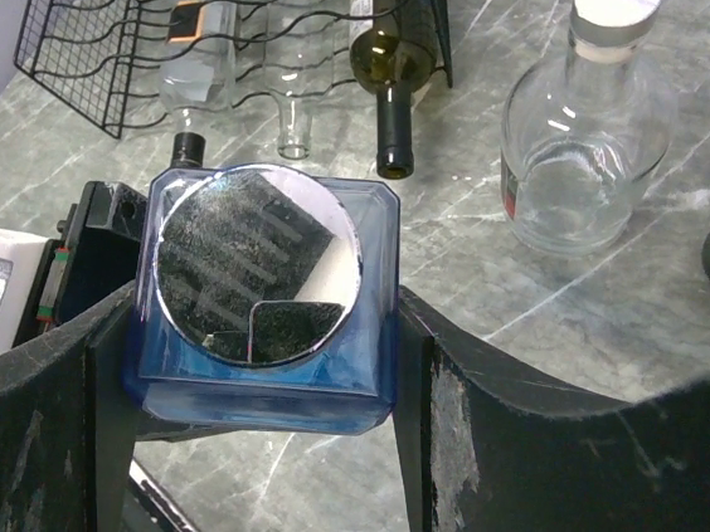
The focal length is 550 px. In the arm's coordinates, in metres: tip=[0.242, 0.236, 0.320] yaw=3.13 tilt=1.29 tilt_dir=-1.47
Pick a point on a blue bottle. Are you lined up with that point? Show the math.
Blue bottle: pixel (261, 340)
Where the gripper would land, going straight down: (270, 296)
Gap right in the image: about 0.012 m
Gap up in the image: about -0.019 m
Image right, in the arm's axes = (cos(yaw), sin(yaw)) = (cos(3.13), sin(3.13)) = (-1.000, 0.012)
Image up, in the arm's axes = (-sin(yaw), cos(yaw)) = (-0.012, -1.000)
Move = gap right * image right + gap up * image up = 0.012 * (-1.000, 0.012) + (-0.019) * (-0.012, -1.000) = (-0.012, 0.019) m
New position = tip + move = (0.242, 0.236) + (-0.012, 0.019) = (0.230, 0.255) m
Length of the move = sqrt((-0.012)^2 + 0.019^2) = 0.022 m
Lined up (within 0.02 m)? 0.022 >= 0.02, so no
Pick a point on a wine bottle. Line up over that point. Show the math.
Wine bottle: pixel (390, 38)
Where the gripper would land, going straight down: (270, 296)
Gap right in the image: about 0.009 m
Gap up in the image: about 0.279 m
Image right, in the arm's axes = (cos(yaw), sin(yaw)) = (cos(3.13), sin(3.13)) = (-1.000, 0.012)
Image up, in the arm's axes = (-sin(yaw), cos(yaw)) = (-0.012, -1.000)
Move = gap right * image right + gap up * image up = 0.009 * (-1.000, 0.012) + 0.279 * (-0.012, -1.000) = (-0.012, -0.279) m
New position = tip + move = (0.242, 0.236) + (-0.012, -0.279) = (0.230, -0.043) m
Length of the move = sqrt((-0.012)^2 + (-0.279)^2) = 0.279 m
Lined up before the move (within 0.02 m)? 0.279 >= 0.02, so no
